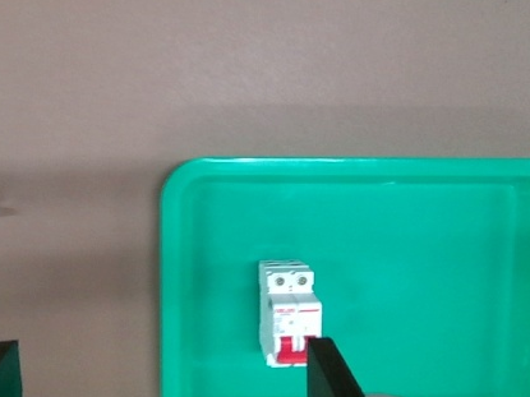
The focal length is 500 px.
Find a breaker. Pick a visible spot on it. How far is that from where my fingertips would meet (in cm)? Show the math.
Where the fingertips would meet: at (163, 347), depth ≈ 16.4 cm
Breaker: at (290, 307), depth ≈ 35.9 cm
Forward = object depth − fingertip depth = 35.9 − 16.4 = 19.5 cm
Right of the fingertips ≈ 8.0 cm
Down from the fingertips ≈ 4.1 cm
Total distance = √(forward² + right² + down²) = √(19.5² + 8.0² + 4.1²) = 21.5 cm
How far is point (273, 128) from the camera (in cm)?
40.7
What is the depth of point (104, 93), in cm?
39.9
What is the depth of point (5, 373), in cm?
13.9
